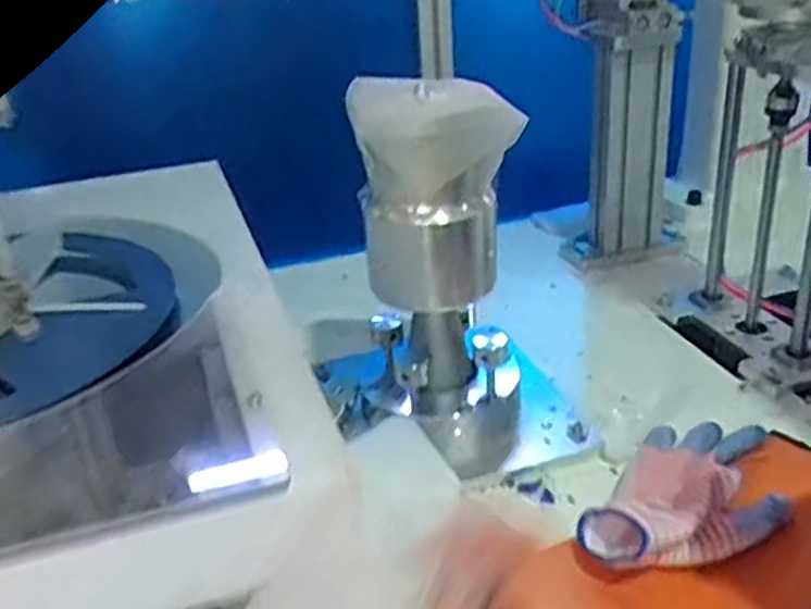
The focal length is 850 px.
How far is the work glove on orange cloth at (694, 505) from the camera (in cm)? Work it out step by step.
Edge pixels: (577, 523), (792, 504)
Actual size ≈ 15.9 cm
Size in pixels = √((792 - 577)² + (523 - 504)²) = 216 px
Depth = focal length · actual size / size in pixels = 850 · 15.9 / 216 = 62.6 cm
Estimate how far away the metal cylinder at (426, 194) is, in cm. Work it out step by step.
Edge pixels: (436, 79), (436, 313)
Actual size ≈ 19.0 cm
Size in pixels = 313 - 79 = 234 px
Depth = focal length · actual size / size in pixels = 850 · 19.0 / 234 = 69.0 cm
